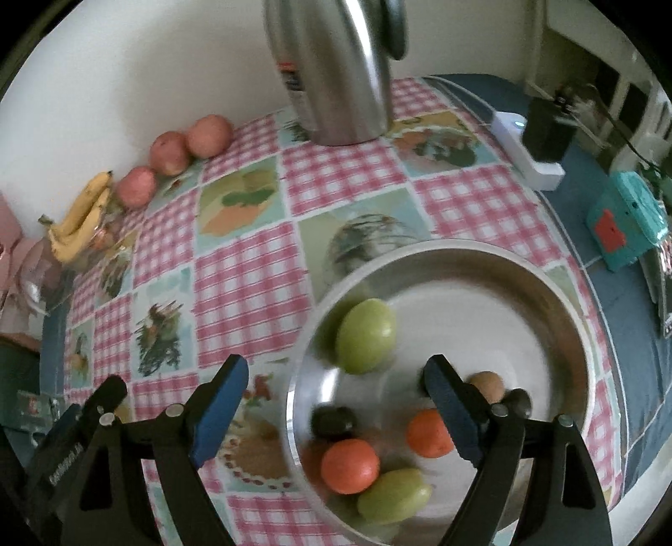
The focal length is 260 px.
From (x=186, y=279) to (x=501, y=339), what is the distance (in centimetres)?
31.2

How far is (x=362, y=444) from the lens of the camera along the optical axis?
0.145 meters

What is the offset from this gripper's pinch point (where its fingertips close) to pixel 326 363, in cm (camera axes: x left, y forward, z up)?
(0.7, 5.3, -1.8)

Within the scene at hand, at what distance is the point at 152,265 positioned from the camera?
0.278m

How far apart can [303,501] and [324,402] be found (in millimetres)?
92

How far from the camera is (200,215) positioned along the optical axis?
283 millimetres

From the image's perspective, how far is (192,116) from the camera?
30.6 centimetres

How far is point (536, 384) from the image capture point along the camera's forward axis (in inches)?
5.79

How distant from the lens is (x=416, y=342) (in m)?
0.185

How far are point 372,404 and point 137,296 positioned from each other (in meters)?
0.311

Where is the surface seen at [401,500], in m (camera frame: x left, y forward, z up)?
(-0.042, 0.117, -0.133)

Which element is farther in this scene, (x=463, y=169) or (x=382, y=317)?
(x=463, y=169)

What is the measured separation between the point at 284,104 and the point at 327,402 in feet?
1.410

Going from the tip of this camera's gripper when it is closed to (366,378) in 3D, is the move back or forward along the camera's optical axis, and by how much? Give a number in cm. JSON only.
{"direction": "forward", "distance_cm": 5.4}

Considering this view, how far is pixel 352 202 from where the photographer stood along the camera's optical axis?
241 millimetres

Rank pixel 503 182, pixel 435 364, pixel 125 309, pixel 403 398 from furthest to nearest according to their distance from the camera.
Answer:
pixel 125 309
pixel 503 182
pixel 403 398
pixel 435 364

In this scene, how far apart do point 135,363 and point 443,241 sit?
350 millimetres

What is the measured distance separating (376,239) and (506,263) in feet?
0.369

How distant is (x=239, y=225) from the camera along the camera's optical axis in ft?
0.859

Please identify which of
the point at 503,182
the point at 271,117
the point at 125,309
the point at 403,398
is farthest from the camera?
the point at 271,117

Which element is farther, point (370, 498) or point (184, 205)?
point (184, 205)

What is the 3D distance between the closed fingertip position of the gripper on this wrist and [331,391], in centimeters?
6.6

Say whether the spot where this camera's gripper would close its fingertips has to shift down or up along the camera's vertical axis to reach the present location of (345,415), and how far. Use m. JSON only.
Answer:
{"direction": "down", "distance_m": 0.050}

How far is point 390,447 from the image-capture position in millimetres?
161

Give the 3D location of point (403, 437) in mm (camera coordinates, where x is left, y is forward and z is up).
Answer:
(-51, 162, -109)

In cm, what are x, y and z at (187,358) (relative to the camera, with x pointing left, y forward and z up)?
(14.7, 22.1, -6.9)

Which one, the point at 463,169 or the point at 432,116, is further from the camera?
the point at 432,116
